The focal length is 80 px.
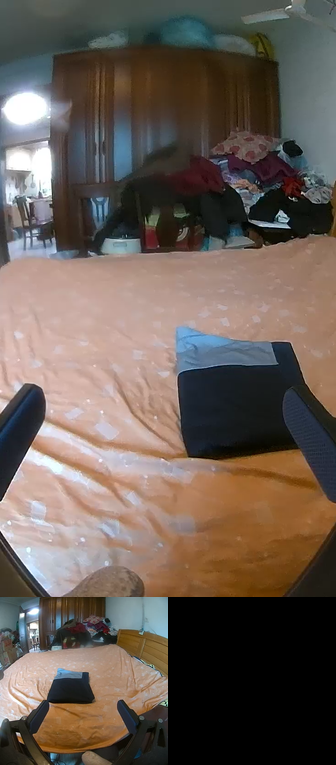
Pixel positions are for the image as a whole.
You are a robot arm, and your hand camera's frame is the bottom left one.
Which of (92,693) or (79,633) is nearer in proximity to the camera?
(92,693)

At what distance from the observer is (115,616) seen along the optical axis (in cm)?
127.3

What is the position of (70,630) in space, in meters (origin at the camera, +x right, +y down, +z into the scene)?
(-0.282, -1.083, 1.443)

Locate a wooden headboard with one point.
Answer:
(154,651)

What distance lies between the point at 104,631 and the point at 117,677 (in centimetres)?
135.6

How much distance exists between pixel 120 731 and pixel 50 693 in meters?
0.415

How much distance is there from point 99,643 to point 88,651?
0.444 m

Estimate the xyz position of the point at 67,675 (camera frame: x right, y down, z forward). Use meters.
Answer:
(-0.123, -0.042, 0.597)

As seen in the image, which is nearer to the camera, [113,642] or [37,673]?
[37,673]

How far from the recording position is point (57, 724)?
29.5cm

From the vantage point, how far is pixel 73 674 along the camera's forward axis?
24.09 inches

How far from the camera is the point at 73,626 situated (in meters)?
1.450

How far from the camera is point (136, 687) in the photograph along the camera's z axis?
509 millimetres

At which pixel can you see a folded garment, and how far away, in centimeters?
(70, 688), 47.2 centimeters

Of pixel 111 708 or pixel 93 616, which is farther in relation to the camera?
pixel 93 616

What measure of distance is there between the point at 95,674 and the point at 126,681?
268 millimetres

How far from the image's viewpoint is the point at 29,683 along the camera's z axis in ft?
1.707

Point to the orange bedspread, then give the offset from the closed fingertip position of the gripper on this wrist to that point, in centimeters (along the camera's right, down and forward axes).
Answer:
(109, 677), offset (21.3, -6.6, 51.0)

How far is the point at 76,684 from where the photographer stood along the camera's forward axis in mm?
503

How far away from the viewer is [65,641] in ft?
5.443
